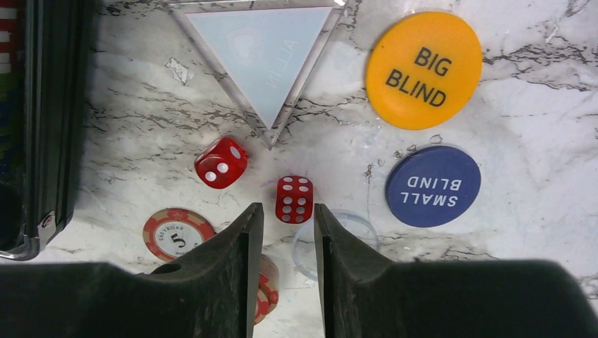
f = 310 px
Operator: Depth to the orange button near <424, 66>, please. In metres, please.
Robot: approximately 0.127 metres
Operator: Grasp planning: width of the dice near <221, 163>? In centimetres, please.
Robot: approximately 2.2 centimetres
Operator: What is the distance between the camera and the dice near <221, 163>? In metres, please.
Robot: approximately 0.132 metres
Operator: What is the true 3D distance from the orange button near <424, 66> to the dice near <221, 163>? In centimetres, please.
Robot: approximately 9.6 centimetres
